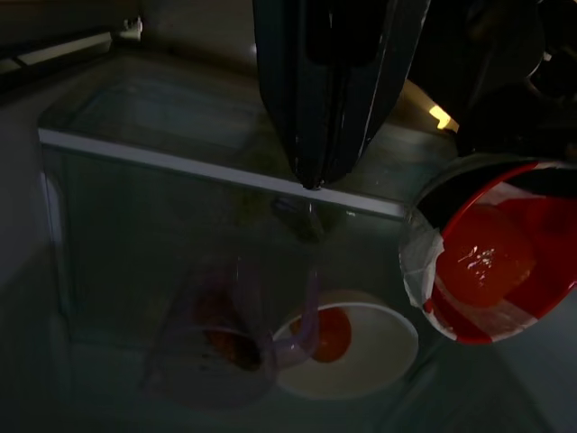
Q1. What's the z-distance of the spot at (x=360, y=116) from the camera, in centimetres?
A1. 7.5 cm.

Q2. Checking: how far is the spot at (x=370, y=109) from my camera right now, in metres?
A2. 0.073 m.

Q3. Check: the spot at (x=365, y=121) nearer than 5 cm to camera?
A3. No.

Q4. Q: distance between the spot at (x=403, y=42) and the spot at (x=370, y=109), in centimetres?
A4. 1.4 cm.

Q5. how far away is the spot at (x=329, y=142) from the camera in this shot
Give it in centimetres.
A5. 8.1 cm.

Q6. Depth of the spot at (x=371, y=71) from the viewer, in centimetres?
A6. 6.7 cm.

